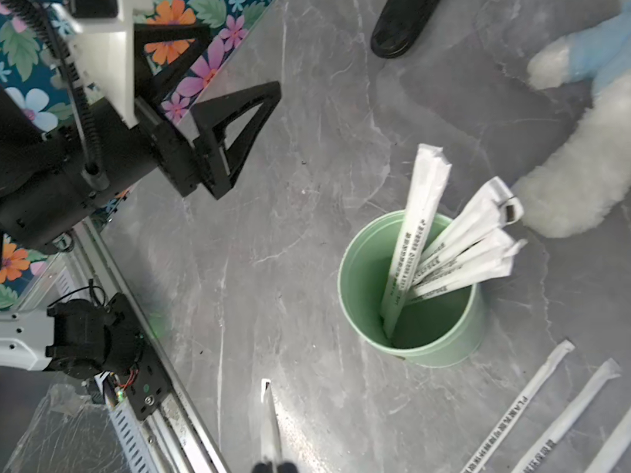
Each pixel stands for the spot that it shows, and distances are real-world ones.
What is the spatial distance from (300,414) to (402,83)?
415 millimetres

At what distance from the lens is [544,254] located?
0.426m

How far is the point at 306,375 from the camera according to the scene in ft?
1.555

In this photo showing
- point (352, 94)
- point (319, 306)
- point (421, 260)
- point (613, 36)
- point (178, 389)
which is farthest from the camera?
point (352, 94)

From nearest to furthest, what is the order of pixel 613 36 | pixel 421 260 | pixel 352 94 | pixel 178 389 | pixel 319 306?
pixel 421 260, pixel 613 36, pixel 319 306, pixel 178 389, pixel 352 94

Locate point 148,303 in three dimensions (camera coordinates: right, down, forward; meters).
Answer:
(-0.271, 0.100, 0.605)

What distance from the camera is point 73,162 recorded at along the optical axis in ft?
0.790

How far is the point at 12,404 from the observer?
0.652 metres

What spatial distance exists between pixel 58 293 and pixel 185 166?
600 mm

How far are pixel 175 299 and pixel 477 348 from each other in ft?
1.354

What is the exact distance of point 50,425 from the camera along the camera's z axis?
0.598 metres

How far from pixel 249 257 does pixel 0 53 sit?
45.5cm

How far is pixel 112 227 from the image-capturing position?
0.697 meters

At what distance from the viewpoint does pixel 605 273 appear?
0.403 m

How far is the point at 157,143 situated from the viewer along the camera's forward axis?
248mm

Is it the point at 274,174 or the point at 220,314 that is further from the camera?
the point at 274,174

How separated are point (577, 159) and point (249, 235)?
0.377 meters

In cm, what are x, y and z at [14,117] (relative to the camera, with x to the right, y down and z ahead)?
(-16.9, -6.3, 20.5)

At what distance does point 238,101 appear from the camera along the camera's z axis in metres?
0.269

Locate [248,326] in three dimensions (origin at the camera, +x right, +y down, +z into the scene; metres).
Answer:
(-0.091, 0.114, 0.524)

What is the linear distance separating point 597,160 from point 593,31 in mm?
116

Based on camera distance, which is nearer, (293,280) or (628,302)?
(628,302)
